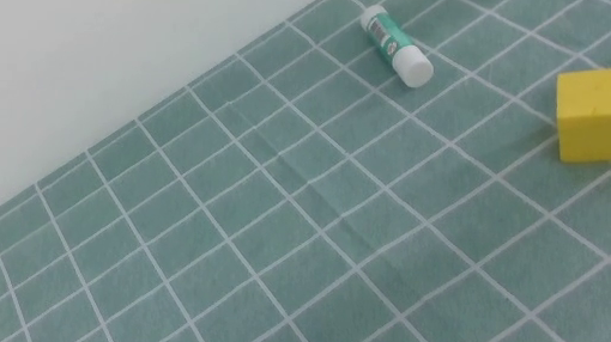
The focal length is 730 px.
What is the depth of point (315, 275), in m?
0.44
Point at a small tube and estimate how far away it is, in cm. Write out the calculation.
Location: (399, 50)
Endpoints: (384, 56), (407, 36)
Size in pixels = √((407 − 384)² + (56 − 36)²) = 30 px
Real size ≈ 2.1 cm
Depth = focal length × real size ÷ size in pixels = 730 × 2.1 ÷ 30 = 51.1 cm
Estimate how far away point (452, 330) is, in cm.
38.1
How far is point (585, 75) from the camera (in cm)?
40.4
